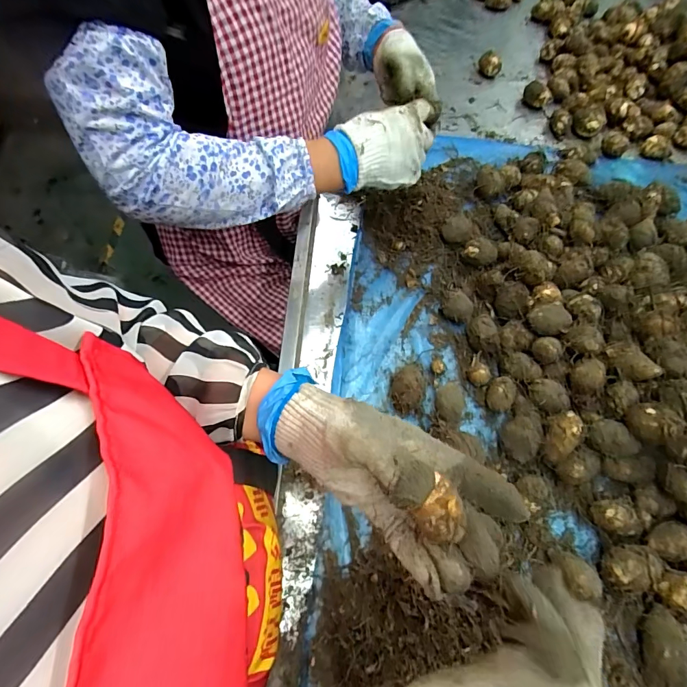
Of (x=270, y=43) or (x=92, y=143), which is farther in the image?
(x=270, y=43)

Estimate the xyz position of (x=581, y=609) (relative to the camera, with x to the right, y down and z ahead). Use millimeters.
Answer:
(150, 168, 253)

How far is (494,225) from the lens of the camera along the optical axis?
2.020 ft

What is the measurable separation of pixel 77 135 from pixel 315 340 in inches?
12.73

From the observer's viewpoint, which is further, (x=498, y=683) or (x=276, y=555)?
(x=276, y=555)

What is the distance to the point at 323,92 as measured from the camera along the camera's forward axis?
54.0 cm

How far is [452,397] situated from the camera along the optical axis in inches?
18.85

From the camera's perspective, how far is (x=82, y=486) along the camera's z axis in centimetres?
17.8

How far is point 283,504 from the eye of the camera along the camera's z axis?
17.66 inches

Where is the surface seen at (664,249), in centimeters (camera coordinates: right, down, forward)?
(46.1, -13.5, 57.6)

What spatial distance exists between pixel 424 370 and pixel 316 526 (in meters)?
0.225

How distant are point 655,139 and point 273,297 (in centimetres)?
69.1

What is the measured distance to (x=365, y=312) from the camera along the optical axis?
21.73 inches

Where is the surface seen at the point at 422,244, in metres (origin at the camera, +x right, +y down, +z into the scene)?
(0.116, -0.147, 0.595)

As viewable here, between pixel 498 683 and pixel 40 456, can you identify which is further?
pixel 498 683

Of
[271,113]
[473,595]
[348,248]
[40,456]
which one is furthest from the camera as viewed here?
[348,248]

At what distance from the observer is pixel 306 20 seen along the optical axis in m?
0.451

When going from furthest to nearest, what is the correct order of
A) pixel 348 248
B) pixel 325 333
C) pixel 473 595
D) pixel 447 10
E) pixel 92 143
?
pixel 447 10 > pixel 348 248 > pixel 325 333 > pixel 473 595 > pixel 92 143

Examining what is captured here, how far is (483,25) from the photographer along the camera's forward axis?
87.2 cm

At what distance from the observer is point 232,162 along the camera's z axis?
1.318 ft

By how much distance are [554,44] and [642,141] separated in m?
0.278

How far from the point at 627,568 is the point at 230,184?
1.794 ft

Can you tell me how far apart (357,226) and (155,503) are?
508 mm
